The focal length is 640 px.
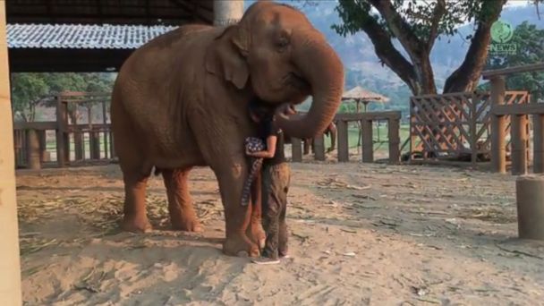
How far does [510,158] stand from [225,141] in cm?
923

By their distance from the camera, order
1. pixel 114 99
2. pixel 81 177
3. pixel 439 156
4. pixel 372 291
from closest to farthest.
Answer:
pixel 372 291, pixel 114 99, pixel 81 177, pixel 439 156

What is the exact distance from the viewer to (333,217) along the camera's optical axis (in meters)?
6.55

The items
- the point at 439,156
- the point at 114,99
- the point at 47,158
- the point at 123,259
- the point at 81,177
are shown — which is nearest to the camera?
the point at 123,259

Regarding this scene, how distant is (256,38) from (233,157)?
0.90 m

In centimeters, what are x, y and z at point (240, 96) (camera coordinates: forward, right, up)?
(488, -24, 43)

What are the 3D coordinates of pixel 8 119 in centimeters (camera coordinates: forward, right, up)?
(270, -112, 14)

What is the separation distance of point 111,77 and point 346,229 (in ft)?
186

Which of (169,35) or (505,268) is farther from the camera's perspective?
(169,35)

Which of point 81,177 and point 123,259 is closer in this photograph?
point 123,259

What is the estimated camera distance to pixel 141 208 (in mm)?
5988

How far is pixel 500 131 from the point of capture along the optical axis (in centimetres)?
1180

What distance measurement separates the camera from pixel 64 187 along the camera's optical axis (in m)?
9.66

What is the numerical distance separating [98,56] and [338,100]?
14.3 m

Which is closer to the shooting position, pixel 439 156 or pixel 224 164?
pixel 224 164

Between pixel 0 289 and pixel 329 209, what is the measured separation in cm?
476

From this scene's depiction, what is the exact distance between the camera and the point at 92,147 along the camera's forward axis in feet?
57.8

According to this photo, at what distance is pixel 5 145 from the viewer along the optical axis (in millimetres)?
2717

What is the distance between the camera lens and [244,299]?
13.4ft

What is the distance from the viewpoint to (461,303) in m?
3.87

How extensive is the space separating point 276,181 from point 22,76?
28.8 m

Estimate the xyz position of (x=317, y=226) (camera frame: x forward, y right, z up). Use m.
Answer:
(5.93, 0.42, -0.69)

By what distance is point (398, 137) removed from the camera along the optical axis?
1419 cm
